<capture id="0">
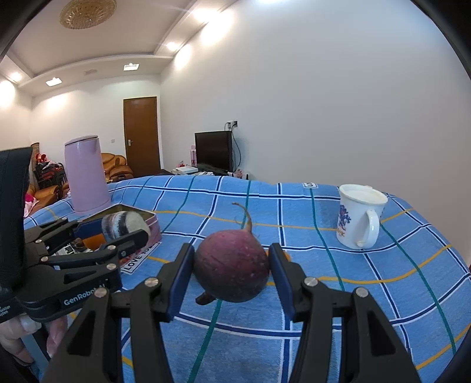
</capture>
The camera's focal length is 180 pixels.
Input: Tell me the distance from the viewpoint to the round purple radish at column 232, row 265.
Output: approximately 95 millimetres
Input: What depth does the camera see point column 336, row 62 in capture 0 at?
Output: approximately 832 millimetres
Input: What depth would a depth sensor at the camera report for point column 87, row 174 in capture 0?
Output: approximately 392 millimetres
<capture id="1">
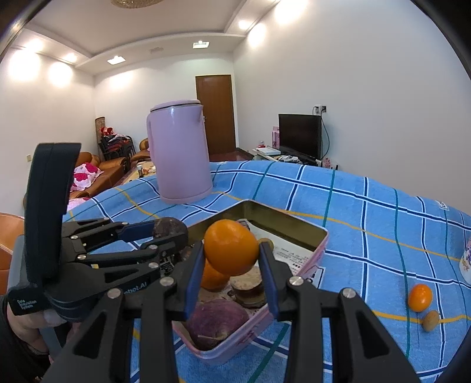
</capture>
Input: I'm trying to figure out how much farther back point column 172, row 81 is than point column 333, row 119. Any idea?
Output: approximately 2049 millimetres
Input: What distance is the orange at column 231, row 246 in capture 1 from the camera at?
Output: approximately 105 millimetres
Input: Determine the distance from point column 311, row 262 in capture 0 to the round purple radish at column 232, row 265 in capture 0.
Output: approximately 191 millimetres
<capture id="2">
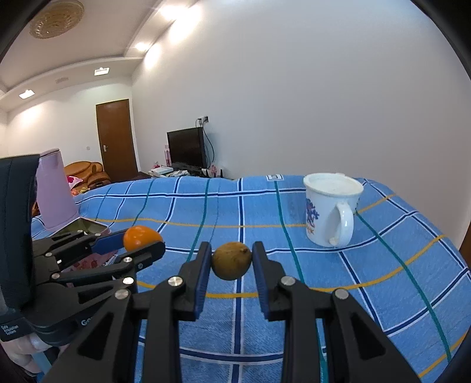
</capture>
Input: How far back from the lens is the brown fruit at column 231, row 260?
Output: approximately 113 millimetres
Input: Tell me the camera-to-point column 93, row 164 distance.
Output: approximately 3031 millimetres
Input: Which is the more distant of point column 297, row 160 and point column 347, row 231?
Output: point column 297, row 160
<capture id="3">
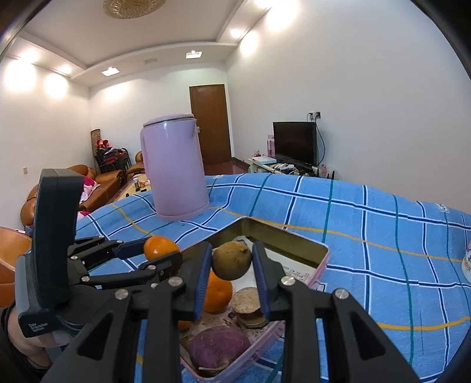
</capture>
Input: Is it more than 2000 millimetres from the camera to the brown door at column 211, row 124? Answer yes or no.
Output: yes
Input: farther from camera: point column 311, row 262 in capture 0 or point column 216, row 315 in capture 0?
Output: point column 311, row 262 in capture 0
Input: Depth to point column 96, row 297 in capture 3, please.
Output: approximately 80 millimetres
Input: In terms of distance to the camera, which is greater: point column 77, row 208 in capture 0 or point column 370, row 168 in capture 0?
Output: point column 370, row 168 in capture 0
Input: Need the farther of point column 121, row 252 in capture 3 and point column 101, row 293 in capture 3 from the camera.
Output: point column 121, row 252 in capture 3
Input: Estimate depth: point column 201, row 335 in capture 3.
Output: approximately 114 millimetres
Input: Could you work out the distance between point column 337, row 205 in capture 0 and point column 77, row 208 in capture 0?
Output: approximately 709 millimetres
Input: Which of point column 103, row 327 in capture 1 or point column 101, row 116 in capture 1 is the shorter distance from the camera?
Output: point column 103, row 327 in capture 1
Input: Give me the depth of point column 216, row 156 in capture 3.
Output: approximately 4444 millimetres
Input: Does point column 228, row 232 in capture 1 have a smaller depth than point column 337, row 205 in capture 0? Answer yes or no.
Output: yes
